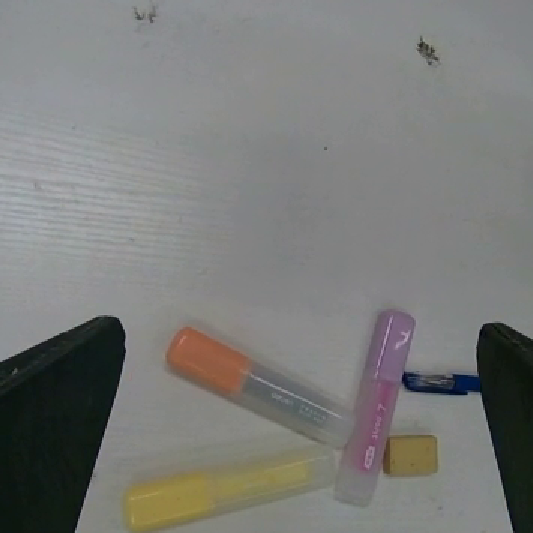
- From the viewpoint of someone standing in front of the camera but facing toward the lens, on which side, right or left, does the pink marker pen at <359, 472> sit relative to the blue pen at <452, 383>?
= right
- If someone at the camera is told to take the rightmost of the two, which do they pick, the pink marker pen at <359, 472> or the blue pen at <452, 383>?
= the blue pen
